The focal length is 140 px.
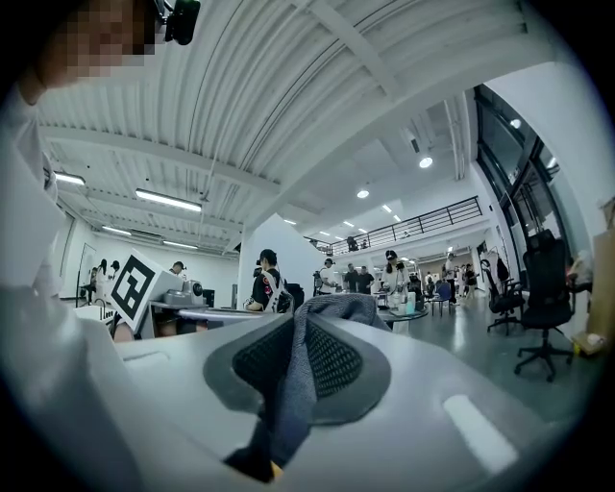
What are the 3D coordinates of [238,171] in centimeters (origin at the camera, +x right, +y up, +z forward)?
(-95.4, 100.4, 184.0)

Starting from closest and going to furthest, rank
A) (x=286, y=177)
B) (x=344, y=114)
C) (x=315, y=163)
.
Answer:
(x=344, y=114) < (x=315, y=163) < (x=286, y=177)

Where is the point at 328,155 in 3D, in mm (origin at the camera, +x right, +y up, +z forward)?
(248, 950, 1435)

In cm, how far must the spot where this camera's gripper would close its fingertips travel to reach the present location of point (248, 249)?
343.5

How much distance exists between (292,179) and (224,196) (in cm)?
146.8

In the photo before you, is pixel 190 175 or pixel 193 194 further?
pixel 193 194

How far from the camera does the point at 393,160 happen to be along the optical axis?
4.853 metres

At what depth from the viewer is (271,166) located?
188.3 cm

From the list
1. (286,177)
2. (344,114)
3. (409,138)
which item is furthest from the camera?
(409,138)

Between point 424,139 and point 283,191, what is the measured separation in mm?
5209

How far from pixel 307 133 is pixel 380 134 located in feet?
2.526

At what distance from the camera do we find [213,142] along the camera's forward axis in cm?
136.9

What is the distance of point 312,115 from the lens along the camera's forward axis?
3.939 ft

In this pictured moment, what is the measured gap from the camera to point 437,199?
495.9 centimetres

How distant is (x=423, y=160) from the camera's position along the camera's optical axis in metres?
4.149

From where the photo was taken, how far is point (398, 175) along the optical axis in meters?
5.577

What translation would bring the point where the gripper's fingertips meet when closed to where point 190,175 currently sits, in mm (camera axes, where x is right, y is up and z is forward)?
(-1803, 1100, 1696)

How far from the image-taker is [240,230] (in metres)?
3.627

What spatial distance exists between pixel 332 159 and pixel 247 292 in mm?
3020

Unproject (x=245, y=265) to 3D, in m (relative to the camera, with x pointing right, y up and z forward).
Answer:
(-1.362, -0.546, 3.113)

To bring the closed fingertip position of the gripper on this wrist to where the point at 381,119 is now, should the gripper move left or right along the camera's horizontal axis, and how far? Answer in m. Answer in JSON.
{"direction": "right", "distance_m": 0.688}

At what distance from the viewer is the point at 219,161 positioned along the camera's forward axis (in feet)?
5.464

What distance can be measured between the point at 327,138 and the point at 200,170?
164.4 cm

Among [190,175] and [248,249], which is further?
[248,249]

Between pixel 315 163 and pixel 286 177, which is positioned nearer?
pixel 315 163

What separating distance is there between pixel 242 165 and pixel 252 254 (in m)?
2.074
